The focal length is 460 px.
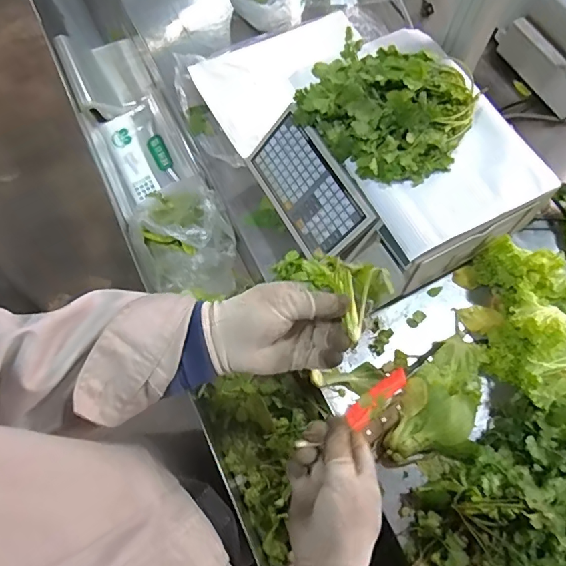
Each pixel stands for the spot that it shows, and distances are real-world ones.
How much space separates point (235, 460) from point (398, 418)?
0.983ft

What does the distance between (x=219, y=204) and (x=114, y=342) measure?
1.774ft

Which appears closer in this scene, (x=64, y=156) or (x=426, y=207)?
(x=426, y=207)

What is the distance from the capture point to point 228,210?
2.927 ft

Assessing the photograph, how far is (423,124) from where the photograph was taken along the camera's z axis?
2.219 ft

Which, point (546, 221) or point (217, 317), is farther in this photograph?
point (546, 221)

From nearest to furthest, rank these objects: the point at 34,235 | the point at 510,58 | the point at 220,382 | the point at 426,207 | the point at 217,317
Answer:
the point at 217,317, the point at 426,207, the point at 220,382, the point at 510,58, the point at 34,235

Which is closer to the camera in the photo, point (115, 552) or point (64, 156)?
point (115, 552)

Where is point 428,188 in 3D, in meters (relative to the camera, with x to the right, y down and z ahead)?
(0.221, -0.143, 0.700)

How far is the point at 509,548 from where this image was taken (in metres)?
0.58

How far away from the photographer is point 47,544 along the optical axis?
25.8 centimetres

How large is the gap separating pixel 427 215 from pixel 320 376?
0.30 meters

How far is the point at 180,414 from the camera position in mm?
1324

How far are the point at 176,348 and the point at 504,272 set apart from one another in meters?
0.61

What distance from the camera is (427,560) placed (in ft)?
2.10

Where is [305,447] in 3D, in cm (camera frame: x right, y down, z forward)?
(2.1, 15.7, 44.0)

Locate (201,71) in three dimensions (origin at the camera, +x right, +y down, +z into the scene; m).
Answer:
(-0.166, -0.428, 0.936)

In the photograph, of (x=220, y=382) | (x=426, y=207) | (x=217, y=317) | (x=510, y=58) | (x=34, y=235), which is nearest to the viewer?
(x=217, y=317)

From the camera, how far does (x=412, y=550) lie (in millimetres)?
674

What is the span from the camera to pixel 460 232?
0.67 meters

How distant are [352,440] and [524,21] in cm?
95.6

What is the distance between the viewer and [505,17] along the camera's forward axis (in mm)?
972

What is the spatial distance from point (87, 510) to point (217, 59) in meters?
0.89
